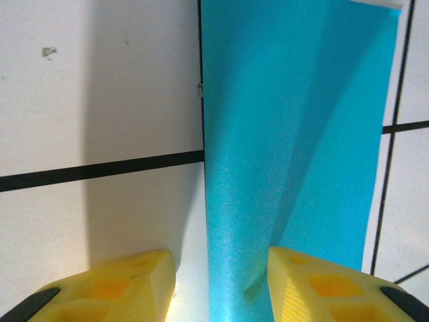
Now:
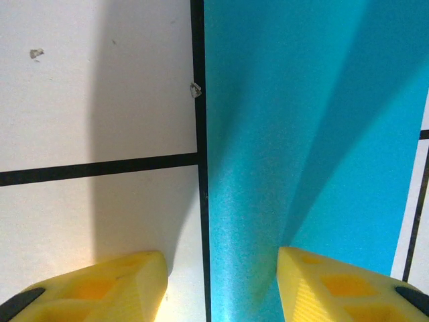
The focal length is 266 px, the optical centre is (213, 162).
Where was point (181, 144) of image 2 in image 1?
[187, 142]
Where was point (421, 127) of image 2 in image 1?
[384, 123]
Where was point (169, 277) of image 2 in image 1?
[176, 275]
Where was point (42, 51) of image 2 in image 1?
[55, 50]
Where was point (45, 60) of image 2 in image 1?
[57, 59]
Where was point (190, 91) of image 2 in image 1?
[197, 91]
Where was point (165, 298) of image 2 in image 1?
[173, 296]
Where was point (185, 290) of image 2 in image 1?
[190, 287]
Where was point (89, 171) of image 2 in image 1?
[99, 171]
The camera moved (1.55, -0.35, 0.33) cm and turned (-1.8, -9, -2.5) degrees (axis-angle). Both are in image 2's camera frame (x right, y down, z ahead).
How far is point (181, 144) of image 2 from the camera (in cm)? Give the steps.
In image 1: (187, 142)
Lens distortion: small
Corrected for the turn = (187, 142) rotated by (1.8, 9, 2.5) degrees = (230, 133)
Parallax in x = 230 - 181 = 49 px
Pixels from centre = 230 - 213 = 17 px
Depth = (focal length * move right - pixels from centre * move ahead) / parallax = (266 * 1.55 - 17 * 0.33) / 49 = (412.3 - 5.61) / 49 = 406.69 / 49 = 8.3 cm
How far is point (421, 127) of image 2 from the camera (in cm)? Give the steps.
In image 1: (384, 123)
Lens distortion: small
Corrected for the turn = (384, 123) rotated by (1.8, 9, 2.5) degrees = (453, 118)
Parallax in x = 453 - 421 = 32 px
Pixels from centre = 453 - 213 = 240 px
Depth = (focal length * move right - pixels from centre * move ahead) / parallax = (266 * 1.55 - 240 * 0.33) / 32 = (412.3 - 79.2) / 32 = 333.1 / 32 = 10.4 cm
